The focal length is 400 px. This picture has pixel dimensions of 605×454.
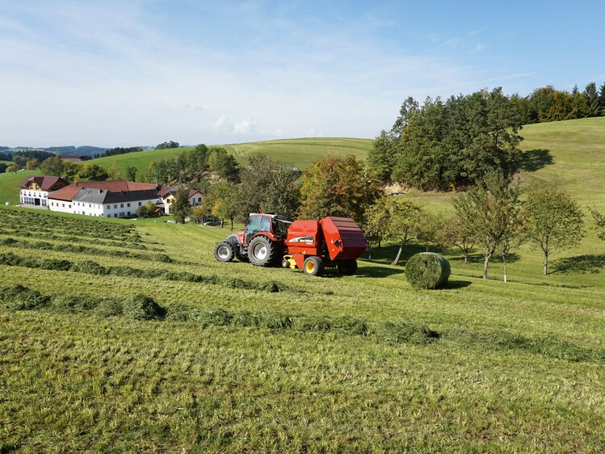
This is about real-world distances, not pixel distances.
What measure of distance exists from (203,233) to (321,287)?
104 feet

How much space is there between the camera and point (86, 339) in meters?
8.52

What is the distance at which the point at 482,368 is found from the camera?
8305 mm

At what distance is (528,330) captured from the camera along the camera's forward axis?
11430 mm

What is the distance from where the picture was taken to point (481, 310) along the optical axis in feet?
44.7

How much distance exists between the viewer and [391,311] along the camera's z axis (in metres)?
13.0

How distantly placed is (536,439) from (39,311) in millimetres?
11206

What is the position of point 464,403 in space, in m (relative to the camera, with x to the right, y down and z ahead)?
(2.72, 2.98, 6.71)

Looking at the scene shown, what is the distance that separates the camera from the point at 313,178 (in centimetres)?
3881

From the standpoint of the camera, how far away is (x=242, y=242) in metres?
21.9

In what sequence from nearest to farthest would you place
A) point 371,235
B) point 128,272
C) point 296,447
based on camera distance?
1. point 296,447
2. point 128,272
3. point 371,235

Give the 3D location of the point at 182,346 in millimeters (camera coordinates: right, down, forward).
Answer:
(-2599, 2573, 8594)

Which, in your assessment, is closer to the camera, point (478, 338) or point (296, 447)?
point (296, 447)

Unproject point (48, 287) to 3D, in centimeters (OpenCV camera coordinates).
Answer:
(-823, 195, 1291)

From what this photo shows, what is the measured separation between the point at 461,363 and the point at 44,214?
2582 inches

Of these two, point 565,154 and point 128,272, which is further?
point 565,154

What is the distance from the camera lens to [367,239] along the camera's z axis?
37.8 metres

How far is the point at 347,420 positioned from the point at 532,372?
471cm

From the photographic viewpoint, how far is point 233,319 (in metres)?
10.6

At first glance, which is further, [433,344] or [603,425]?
[433,344]

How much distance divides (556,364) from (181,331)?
338 inches

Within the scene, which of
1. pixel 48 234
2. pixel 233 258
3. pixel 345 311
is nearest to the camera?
pixel 345 311

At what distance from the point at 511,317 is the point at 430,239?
24671 millimetres
